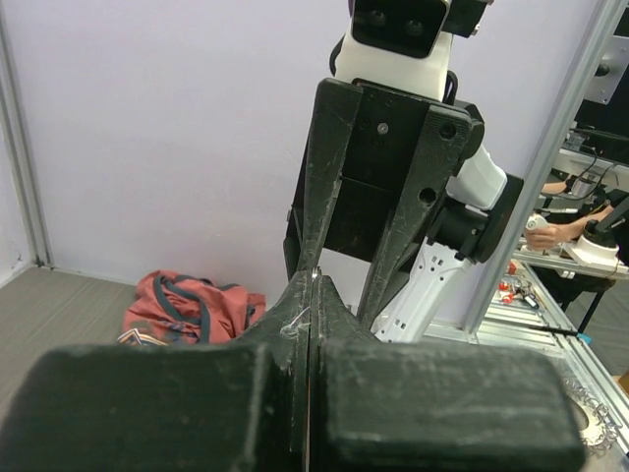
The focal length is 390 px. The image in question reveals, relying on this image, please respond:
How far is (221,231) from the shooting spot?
0.840 metres

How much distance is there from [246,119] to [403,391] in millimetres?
747

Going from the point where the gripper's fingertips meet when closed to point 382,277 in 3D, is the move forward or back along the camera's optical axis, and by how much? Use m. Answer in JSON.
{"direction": "forward", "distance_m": 0.032}

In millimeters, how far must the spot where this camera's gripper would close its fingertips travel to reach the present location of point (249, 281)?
762

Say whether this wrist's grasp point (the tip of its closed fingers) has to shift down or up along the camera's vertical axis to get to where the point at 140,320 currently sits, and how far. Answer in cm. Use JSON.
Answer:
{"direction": "down", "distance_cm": 13.7}

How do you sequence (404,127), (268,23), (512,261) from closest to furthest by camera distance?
(404,127)
(268,23)
(512,261)

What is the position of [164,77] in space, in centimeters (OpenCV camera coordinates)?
(-27.7, -29.6, 70.5)

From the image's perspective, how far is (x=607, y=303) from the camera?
260.4 centimetres

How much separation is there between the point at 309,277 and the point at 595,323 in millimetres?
2867

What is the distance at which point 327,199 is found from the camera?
0.192 m

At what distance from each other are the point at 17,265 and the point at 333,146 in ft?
3.130

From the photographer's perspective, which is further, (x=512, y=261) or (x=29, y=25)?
(x=512, y=261)

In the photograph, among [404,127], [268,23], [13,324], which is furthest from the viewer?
[13,324]

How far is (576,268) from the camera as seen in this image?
4.007ft

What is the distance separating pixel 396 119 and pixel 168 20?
0.638 meters

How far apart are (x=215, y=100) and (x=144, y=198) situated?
26.9 cm

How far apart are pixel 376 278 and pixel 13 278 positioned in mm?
937

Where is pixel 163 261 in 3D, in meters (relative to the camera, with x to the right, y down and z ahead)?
(-0.349, 0.054, 0.888)

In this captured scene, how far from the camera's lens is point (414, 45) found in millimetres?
189

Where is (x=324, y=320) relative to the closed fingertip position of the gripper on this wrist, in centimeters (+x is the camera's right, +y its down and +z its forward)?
(0.5, 0.4, -5.3)

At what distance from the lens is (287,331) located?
0.291 ft

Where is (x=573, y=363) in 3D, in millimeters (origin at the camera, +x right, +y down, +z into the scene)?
(576, 280, 846)

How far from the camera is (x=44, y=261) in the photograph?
90.3 centimetres

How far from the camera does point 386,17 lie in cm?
18.0

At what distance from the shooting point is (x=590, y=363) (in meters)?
0.855

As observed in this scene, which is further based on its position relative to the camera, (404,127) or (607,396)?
(607,396)

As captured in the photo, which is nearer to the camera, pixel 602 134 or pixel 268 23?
pixel 268 23
